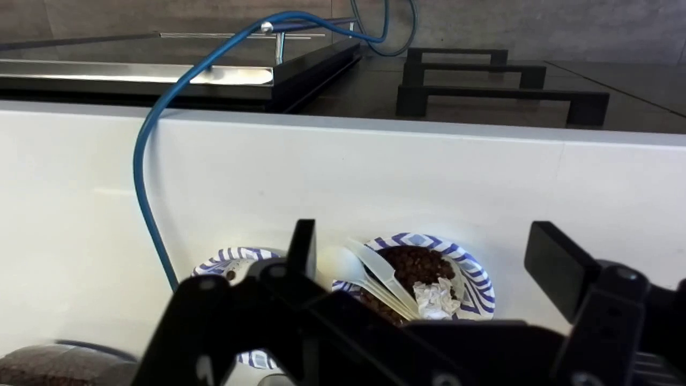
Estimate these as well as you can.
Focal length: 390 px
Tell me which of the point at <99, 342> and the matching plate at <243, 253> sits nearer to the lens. matching plate at <243, 253>
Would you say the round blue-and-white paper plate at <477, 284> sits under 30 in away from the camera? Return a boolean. True
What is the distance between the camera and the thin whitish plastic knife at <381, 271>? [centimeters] 35.5
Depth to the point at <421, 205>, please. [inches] 14.1
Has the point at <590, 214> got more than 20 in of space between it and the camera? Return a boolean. False
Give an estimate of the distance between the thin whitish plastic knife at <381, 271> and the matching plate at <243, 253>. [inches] 5.2
